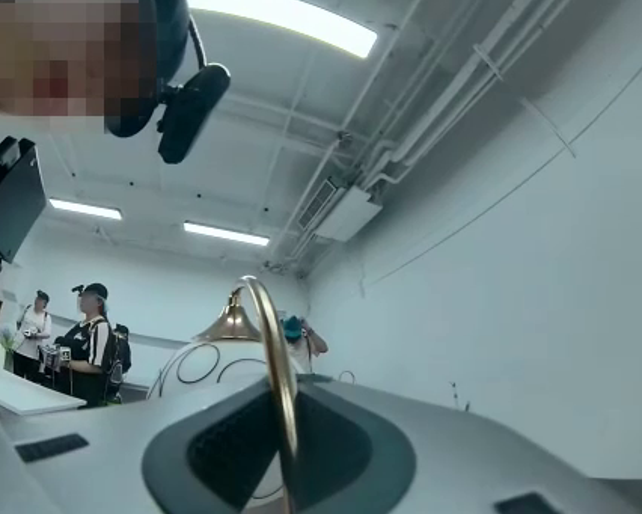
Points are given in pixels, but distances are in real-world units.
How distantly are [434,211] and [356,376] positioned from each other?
218.1 cm

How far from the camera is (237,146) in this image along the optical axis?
2.398 meters

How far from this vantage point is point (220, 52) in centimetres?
153.5

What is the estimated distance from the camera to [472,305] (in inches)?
64.95

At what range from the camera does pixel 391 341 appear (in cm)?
238.8

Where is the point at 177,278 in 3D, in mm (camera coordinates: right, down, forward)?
(-2520, 375, 3480)

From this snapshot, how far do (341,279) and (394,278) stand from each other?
1106 mm

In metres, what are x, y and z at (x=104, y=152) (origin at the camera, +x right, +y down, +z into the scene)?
(-2.737, -1.392, 1.985)

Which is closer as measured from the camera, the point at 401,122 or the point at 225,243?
the point at 401,122

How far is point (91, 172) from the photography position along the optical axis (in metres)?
2.132

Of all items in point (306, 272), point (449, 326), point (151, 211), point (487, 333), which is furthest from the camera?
point (306, 272)

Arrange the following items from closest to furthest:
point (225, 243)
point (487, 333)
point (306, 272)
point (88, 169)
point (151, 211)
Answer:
point (487, 333) < point (88, 169) < point (151, 211) < point (225, 243) < point (306, 272)

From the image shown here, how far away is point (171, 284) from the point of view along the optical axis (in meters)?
3.396

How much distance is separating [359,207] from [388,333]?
4.785ft

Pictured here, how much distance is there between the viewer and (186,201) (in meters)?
2.921

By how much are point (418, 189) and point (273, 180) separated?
70.33 inches

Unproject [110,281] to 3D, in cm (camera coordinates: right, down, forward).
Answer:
(-355.7, 41.3, 287.1)

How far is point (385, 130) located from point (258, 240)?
2063mm

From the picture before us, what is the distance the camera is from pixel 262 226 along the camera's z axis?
366.4 cm

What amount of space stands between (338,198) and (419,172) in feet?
3.095

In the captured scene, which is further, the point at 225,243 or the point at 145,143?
the point at 225,243

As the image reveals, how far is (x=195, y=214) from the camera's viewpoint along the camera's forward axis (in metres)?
3.208

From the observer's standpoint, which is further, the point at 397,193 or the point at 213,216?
the point at 213,216
